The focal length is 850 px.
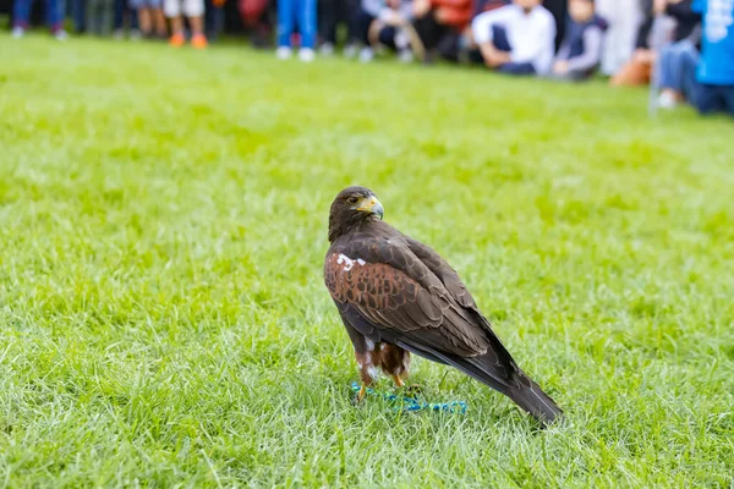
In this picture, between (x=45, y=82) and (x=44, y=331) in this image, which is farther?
(x=45, y=82)

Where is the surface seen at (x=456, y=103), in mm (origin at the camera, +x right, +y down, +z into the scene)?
(1044, -1641, 9914)

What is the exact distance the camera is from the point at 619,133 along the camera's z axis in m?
8.79

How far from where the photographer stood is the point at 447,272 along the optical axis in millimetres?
3283

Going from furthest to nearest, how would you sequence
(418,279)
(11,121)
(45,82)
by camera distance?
(45,82) → (11,121) → (418,279)

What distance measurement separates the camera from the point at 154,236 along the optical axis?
15.6ft

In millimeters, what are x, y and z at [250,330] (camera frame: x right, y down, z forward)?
(-505, 373, 3691)

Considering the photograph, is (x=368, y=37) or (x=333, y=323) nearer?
(x=333, y=323)

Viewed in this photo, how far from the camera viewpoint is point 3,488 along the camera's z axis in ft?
7.88

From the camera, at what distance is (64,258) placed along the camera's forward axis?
427cm

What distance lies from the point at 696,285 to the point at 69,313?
3.30 metres

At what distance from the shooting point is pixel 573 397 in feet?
11.1

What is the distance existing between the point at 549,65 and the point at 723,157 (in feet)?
25.3

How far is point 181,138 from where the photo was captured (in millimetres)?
6715

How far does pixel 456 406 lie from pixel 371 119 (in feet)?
17.5

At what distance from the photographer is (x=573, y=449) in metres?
2.95

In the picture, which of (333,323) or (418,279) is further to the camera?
(333,323)

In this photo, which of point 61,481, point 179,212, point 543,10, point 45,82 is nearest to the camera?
point 61,481

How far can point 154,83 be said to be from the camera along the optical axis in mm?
9266

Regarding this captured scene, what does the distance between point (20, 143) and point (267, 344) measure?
342 cm

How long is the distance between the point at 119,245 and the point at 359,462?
7.55 ft

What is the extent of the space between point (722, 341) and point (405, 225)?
6.78 ft

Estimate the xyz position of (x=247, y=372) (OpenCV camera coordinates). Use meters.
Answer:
(-0.46, 0.50, 3.32)
